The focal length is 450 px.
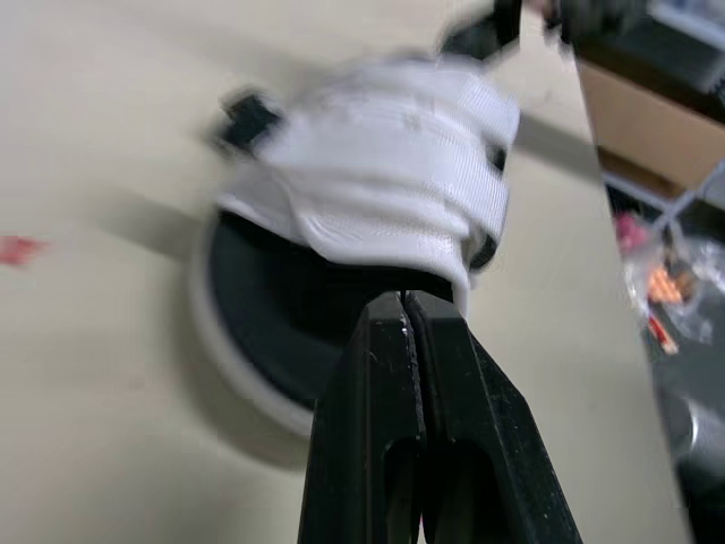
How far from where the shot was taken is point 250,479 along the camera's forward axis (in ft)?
0.413

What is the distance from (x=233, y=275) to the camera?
5.84 inches

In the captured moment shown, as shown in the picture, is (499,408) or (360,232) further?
(360,232)

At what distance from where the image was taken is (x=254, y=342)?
13.7 centimetres

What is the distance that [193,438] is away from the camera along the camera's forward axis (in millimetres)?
128

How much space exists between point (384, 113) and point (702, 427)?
0.424 meters

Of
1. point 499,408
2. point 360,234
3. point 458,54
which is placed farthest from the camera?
point 458,54

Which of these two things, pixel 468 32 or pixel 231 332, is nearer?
pixel 231 332

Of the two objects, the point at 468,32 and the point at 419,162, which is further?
the point at 468,32

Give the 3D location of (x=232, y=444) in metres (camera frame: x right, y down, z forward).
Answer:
(-0.039, 0.051, 0.130)

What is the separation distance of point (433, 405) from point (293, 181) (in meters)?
0.105

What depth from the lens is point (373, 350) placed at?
0.068 m

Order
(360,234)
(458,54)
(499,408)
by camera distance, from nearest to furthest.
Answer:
(499,408), (360,234), (458,54)

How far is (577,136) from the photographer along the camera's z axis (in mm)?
364

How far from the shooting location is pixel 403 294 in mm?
90

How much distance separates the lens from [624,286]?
251mm

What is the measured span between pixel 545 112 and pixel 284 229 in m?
0.312

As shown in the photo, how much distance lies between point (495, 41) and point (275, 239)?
186 mm

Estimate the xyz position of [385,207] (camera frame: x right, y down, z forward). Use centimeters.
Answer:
(0.6, -2.0, 13.7)

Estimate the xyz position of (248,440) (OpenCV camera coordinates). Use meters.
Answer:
(-0.034, 0.050, 0.132)

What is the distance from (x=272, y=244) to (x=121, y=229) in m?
0.061

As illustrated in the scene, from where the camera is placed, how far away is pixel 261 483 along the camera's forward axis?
0.414 ft

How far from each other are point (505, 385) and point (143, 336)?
0.119 m
